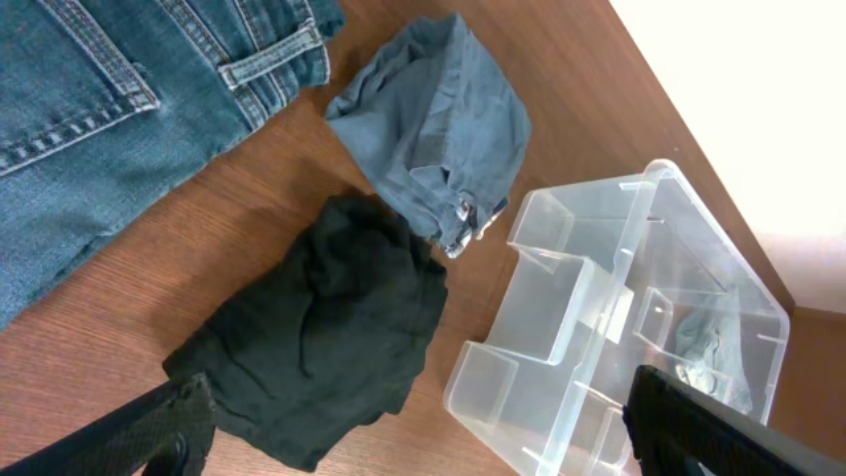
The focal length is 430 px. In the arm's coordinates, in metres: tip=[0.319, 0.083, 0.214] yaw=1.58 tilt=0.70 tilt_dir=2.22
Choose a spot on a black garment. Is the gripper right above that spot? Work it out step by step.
Black garment: at (331, 329)
Spot straight below the gripper: (231, 270)
Error right in the picture ≈ 0.049 m
Error up in the picture ≈ -0.034 m
Picture right, in the arm's axes = (cos(yaw), sin(yaw)) = (cos(1.58), sin(1.58)) = (-0.009, 1.000)
Picture up, in the arm's axes = (-sin(yaw), cos(yaw)) = (-1.000, -0.009)
Move = error right × picture right + error up × picture up = 0.049 × (-0.009, 1.000) + (-0.034) × (-1.000, -0.009) = (0.034, 0.049) m
New position = tip + move = (0.319, 0.083) + (0.034, 0.049) = (0.353, 0.132) m
Distance to move = √(0.034² + 0.049²) = 0.060 m
Lined up (within 0.02 m)? 0.060 ≥ 0.02, so no
